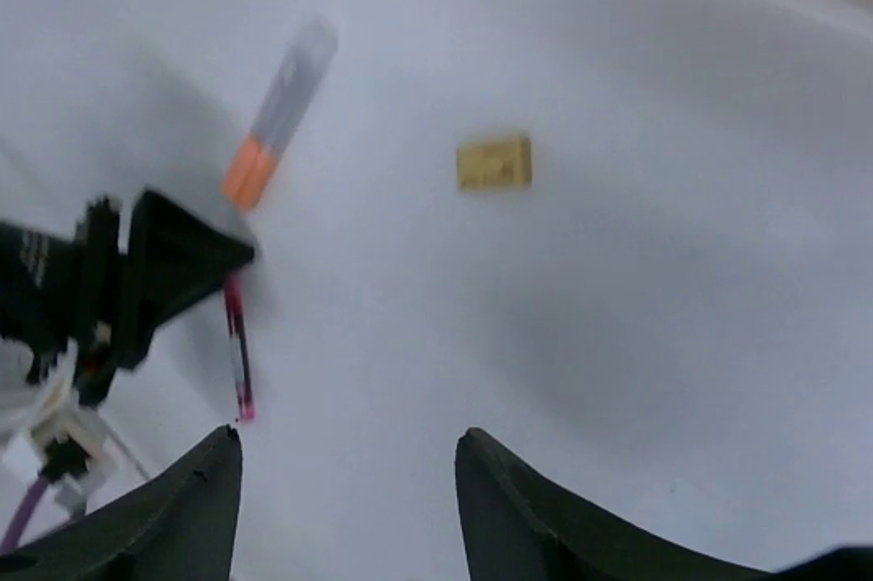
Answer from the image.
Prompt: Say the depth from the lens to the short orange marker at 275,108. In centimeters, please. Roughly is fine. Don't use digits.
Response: Thirty-seven centimetres.

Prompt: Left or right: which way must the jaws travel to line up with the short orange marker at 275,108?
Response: Left.

